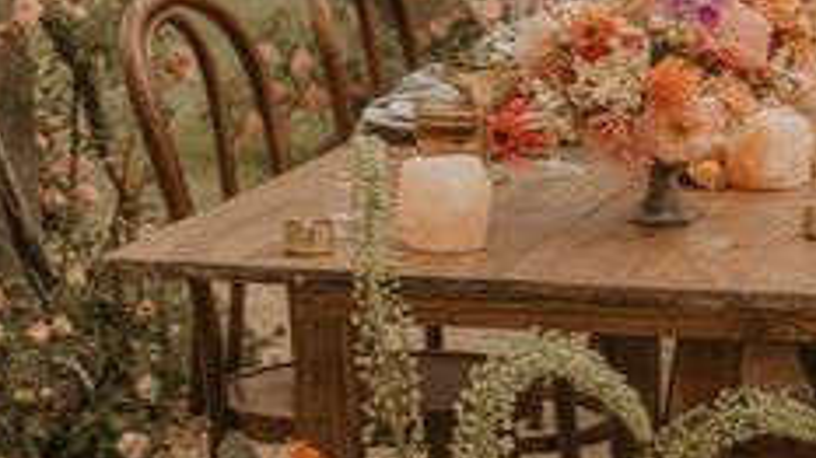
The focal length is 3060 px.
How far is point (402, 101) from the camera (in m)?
3.688
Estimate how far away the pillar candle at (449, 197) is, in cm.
311.9
